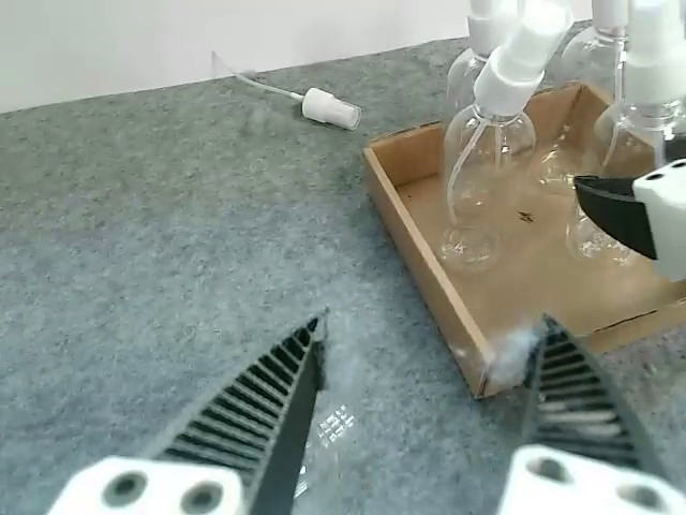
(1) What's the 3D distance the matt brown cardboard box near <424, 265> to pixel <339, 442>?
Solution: about 0.095 m
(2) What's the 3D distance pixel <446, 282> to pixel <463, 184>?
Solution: about 0.051 m
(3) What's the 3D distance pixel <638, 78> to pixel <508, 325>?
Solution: about 0.128 m
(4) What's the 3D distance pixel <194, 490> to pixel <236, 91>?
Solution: about 0.383 m
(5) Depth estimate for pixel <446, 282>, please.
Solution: about 0.228 m
